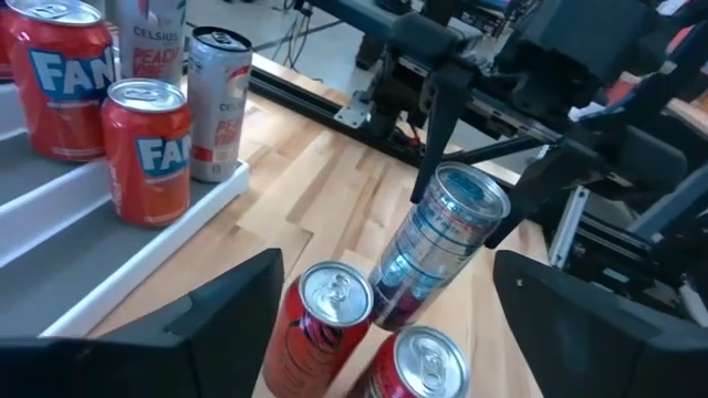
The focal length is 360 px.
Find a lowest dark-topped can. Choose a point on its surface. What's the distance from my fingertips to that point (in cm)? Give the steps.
Where the fingertips would meet: pixel (390, 265), depth ≈ 11.0 cm
Lowest dark-topped can: pixel (462, 208), depth ≈ 20.3 cm
Forward = object depth − fingertip depth = 20.3 − 11.0 = 9.3 cm
Right of the fingertips ≈ 5.0 cm
Down from the fingertips ≈ -1.6 cm
Distance = √(forward² + right² + down²) = √(9.3² + 5.0² + (-1.6)²) = 10.7 cm
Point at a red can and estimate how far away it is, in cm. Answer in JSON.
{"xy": [60, 42], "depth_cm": 25.1}
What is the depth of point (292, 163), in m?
0.560
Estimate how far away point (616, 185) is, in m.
0.230
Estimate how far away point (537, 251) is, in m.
0.606
